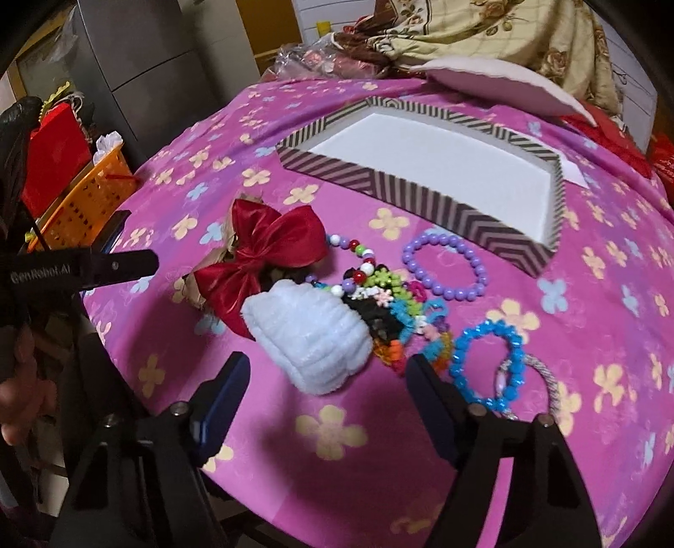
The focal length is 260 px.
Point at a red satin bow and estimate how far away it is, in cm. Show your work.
Pixel: (269, 249)
Opposite edges: (209, 307), (301, 205)
Apparent size = √((301 - 209)² + (307 - 205)²) = 137 px
Actual size ≈ 10.5 cm
Depth = focal length · actual size / apparent size = 260 · 10.5 / 137 = 19.9 cm
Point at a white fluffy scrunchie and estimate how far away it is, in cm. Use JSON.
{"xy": [314, 332], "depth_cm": 14.3}
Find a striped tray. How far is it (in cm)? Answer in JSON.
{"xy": [404, 185], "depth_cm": 20.8}
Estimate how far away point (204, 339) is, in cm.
20.0
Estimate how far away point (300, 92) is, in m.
0.575
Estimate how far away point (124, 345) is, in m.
0.213
